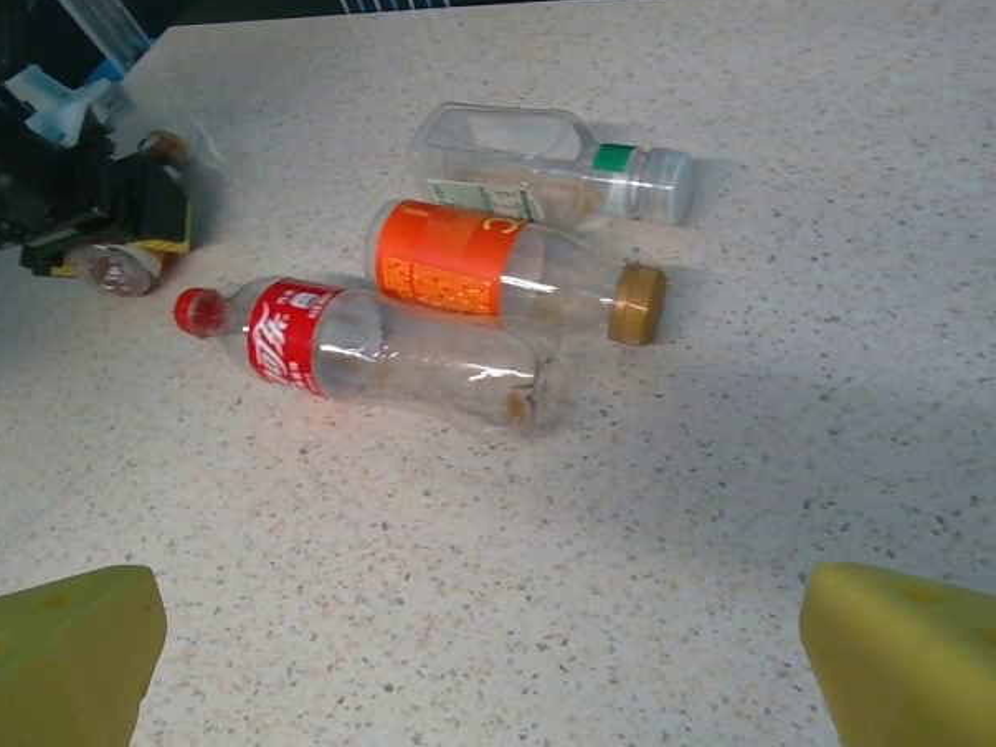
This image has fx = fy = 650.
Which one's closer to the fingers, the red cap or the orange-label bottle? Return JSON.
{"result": "orange-label bottle"}
